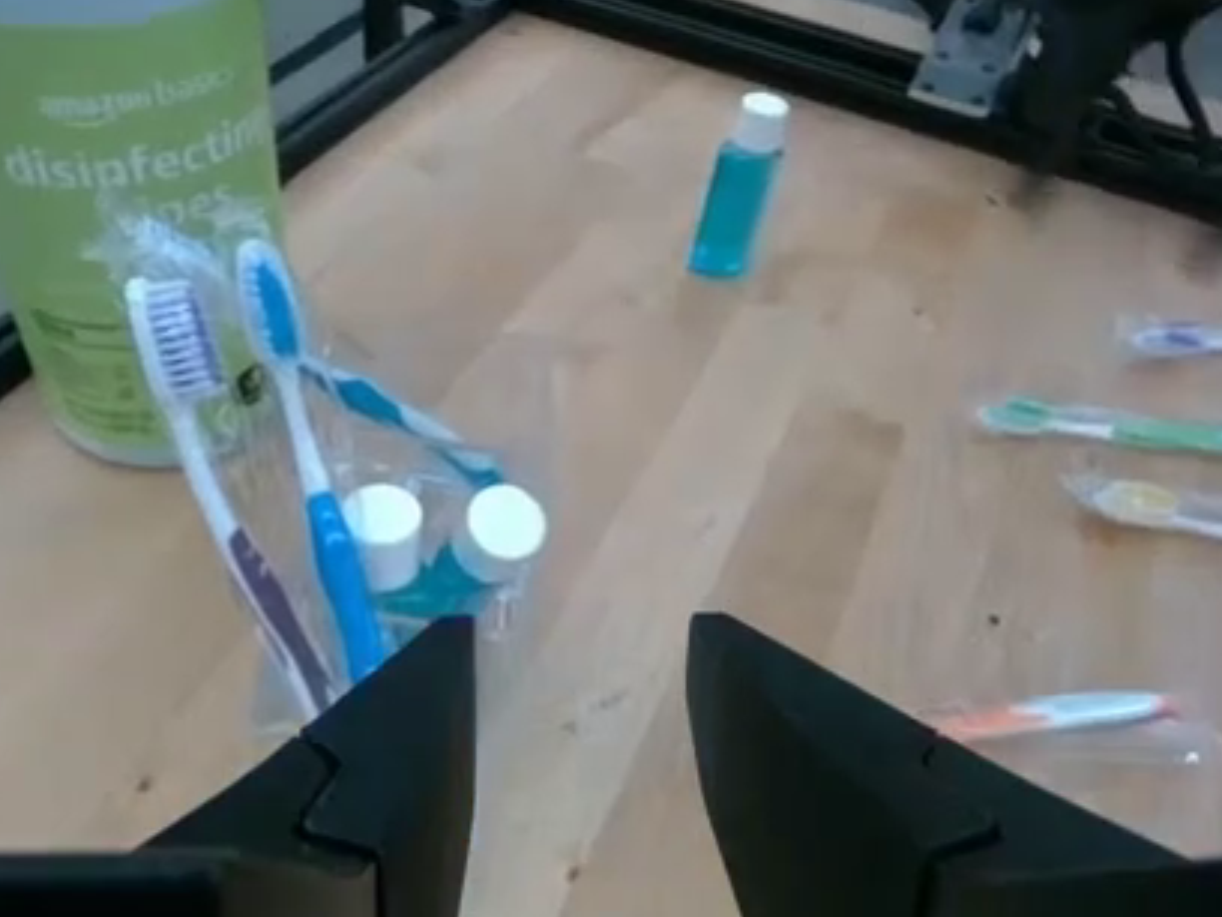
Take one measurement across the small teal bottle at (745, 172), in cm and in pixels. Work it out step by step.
Physical size ≈ 9.2 cm
Edge pixels: (717, 276), (767, 94)
Size in pixels = √((767 - 717)² + (276 - 94)²) = 189 px
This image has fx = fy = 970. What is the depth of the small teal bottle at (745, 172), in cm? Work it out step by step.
Depth = focal length × physical size / size in pixels = 970 × 9.2 / 189 = 47.2 cm
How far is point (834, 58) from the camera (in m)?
0.651
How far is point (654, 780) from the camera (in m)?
0.320
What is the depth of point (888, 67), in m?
0.648
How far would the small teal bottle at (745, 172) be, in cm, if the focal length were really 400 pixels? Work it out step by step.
Depth = focal length × physical size / size in pixels = 400 × 9.2 / 189 = 19.5 cm
